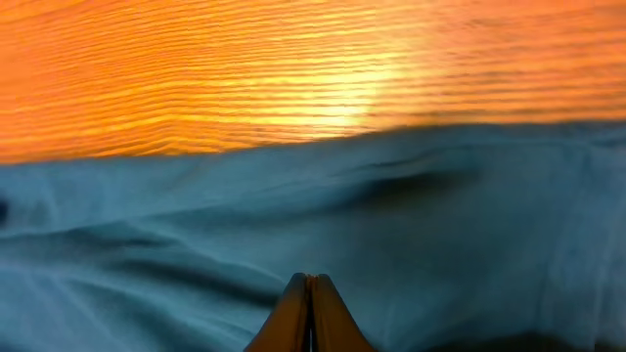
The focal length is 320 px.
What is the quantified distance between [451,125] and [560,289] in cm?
10.0

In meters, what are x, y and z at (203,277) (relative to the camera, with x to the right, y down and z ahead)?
(-0.070, 0.067, 0.208)

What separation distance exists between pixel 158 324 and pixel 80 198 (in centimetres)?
10.5

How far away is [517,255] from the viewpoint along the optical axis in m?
0.16

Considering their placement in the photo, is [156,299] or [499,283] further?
[156,299]

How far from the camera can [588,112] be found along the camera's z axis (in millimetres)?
145

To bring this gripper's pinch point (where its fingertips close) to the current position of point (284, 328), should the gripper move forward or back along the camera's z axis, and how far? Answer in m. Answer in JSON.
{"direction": "back", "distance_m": 0.033}

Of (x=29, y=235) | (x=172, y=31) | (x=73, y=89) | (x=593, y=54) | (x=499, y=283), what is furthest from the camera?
(x=29, y=235)

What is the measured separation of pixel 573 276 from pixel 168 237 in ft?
0.76

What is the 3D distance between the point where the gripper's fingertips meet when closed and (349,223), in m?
0.09

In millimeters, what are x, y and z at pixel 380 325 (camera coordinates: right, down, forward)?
(41, 88, 184)

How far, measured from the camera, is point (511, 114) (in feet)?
0.50

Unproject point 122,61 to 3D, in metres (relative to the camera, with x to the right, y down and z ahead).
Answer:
(-0.119, -0.072, 0.201)

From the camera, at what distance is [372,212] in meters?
0.18

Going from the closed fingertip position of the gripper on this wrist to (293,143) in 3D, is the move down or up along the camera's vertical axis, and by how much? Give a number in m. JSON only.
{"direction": "up", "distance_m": 0.053}

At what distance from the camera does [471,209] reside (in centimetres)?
16.3

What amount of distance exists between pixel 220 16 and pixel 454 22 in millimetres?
126

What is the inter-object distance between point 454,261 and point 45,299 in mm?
296

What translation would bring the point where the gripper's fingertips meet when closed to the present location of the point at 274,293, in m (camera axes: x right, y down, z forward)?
(-0.022, 0.039, 0.102)

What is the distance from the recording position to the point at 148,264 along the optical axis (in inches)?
8.53

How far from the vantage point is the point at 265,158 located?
0.19 metres

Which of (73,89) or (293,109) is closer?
(293,109)

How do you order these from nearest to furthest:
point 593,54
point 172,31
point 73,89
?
point 593,54, point 172,31, point 73,89

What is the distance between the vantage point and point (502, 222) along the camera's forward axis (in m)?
0.16

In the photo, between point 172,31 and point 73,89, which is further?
point 73,89

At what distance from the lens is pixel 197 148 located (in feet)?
0.64
